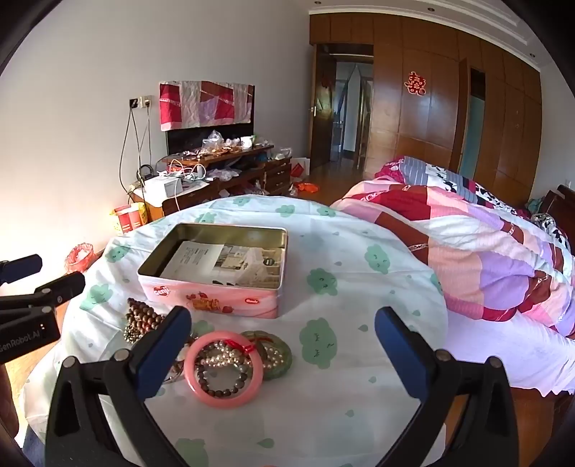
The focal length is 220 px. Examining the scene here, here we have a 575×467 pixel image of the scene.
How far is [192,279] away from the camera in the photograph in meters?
0.317

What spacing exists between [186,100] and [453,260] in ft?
5.589

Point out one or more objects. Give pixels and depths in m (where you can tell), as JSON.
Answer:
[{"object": "patchwork quilt", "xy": [485, 259]}, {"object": "round cloth-covered table", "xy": [341, 395], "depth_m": 0.173}, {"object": "green bangle", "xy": [282, 350]}, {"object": "open pink tin", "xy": [216, 300], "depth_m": 0.255}, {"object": "pink bangle", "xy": [201, 392]}]

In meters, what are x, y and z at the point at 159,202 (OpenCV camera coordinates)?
(-0.697, -0.245, 1.111)

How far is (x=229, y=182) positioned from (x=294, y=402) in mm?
1542

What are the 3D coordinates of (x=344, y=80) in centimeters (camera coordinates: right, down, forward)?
(127.2, -327.5, 336.2)

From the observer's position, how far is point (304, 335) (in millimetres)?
245

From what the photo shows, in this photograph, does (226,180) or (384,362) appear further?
(226,180)

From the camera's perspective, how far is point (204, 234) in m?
0.385

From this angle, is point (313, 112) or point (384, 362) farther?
point (313, 112)

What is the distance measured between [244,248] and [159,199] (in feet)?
3.255

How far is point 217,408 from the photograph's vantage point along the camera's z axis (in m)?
0.158

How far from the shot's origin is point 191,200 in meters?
1.268

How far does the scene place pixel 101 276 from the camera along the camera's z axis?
0.277 meters

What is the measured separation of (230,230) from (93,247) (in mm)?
1463

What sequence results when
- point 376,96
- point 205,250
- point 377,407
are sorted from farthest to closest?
point 376,96, point 205,250, point 377,407

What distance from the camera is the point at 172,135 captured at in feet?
4.186

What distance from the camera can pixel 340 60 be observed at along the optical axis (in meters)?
2.732
